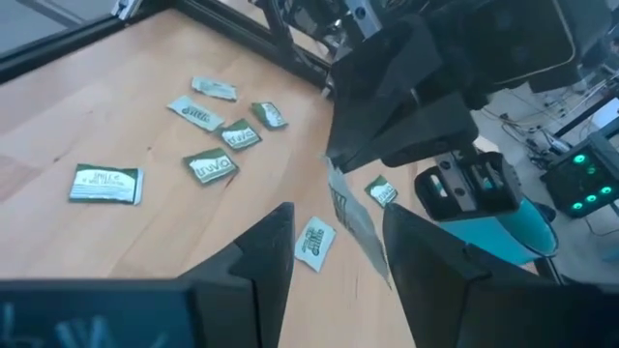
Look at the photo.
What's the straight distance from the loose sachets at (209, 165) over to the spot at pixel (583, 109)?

~180.9 inches

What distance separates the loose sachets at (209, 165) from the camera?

~13.3 inches

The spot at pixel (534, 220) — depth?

~15.3 inches

